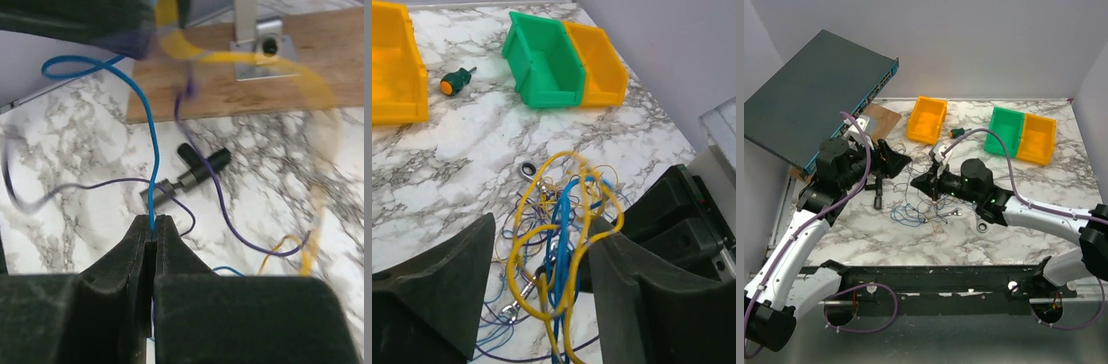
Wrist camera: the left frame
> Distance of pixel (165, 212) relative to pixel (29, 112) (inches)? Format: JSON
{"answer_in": 12.7}
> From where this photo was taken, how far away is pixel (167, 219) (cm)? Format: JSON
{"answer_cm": 13.5}
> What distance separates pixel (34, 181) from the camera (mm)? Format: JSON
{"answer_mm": 428}
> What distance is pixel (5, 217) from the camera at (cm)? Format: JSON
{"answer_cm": 40.1}
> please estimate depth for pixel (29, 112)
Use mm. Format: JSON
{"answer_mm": 509}
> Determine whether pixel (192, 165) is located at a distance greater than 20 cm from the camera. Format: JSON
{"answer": true}
